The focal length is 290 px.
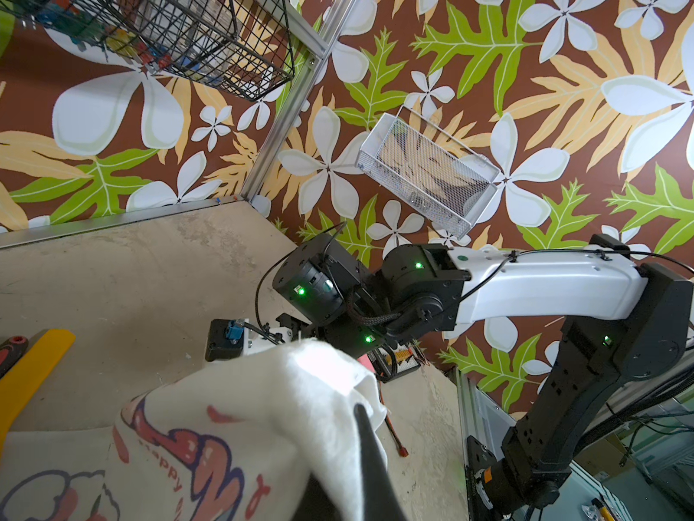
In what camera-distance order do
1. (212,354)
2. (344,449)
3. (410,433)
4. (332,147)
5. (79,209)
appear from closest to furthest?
1. (344,449)
2. (212,354)
3. (79,209)
4. (410,433)
5. (332,147)

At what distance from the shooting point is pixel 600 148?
22.28 inches

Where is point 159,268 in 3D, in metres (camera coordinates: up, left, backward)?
(-0.012, 0.286, -0.449)

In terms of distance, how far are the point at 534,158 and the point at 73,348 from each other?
79.7 centimetres

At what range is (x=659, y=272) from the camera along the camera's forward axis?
0.902ft

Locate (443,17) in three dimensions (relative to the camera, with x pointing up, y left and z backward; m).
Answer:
(0.469, -0.200, -0.591)

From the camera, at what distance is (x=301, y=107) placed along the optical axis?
734mm

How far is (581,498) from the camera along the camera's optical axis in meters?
0.700

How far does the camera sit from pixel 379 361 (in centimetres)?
59.0

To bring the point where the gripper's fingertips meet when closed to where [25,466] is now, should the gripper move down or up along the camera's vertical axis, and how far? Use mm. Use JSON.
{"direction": "down", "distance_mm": 104}

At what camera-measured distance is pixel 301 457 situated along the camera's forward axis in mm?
72

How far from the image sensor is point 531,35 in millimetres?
552

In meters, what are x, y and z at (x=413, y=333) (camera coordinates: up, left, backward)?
(-0.064, -0.063, -0.274)

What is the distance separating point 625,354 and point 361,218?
0.563m

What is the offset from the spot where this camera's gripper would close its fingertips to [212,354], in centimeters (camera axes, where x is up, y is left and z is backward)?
(-3.3, 12.7, -18.0)

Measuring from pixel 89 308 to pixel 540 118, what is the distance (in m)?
0.804

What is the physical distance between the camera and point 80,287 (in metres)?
0.360

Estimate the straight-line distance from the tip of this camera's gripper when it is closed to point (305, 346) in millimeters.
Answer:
27

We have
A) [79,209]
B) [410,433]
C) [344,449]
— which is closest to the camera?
[344,449]

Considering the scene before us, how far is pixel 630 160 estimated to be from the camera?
1.828 ft

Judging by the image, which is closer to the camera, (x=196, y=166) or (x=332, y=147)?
(x=196, y=166)

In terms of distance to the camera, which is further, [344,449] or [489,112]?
[489,112]

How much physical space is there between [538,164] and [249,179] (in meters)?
0.698

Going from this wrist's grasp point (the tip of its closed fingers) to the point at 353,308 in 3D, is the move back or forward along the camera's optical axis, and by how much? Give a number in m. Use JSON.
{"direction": "forward", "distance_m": 0.178}

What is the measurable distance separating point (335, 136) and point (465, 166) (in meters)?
0.318

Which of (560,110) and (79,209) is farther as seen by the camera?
(560,110)

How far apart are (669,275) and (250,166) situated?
2.599 feet
